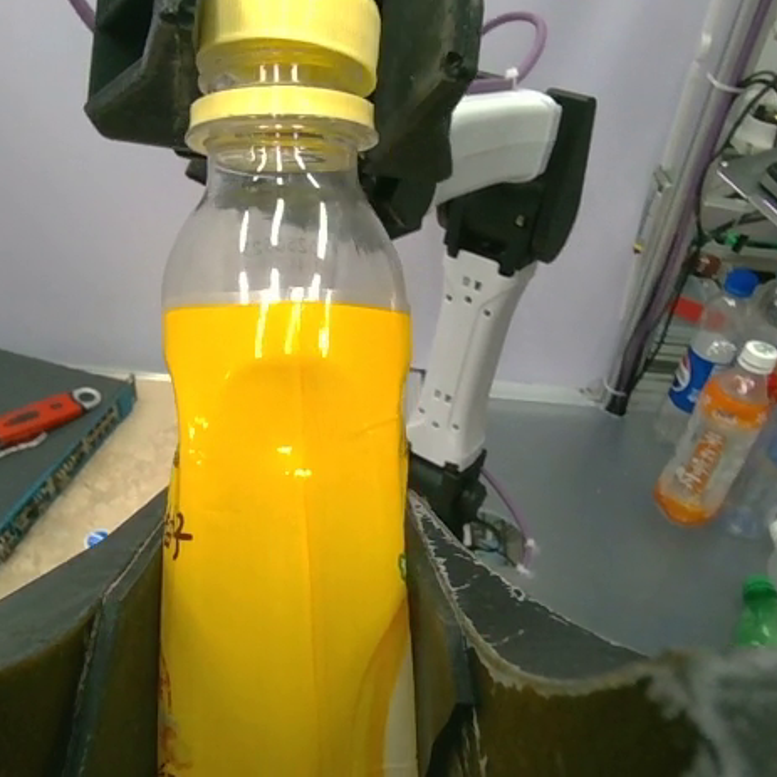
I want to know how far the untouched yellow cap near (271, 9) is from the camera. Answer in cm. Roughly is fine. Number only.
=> 10
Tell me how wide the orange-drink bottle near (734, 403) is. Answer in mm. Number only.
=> 59
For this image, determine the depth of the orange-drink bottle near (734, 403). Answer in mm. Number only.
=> 705
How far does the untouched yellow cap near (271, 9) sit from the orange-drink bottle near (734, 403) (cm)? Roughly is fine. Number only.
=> 73
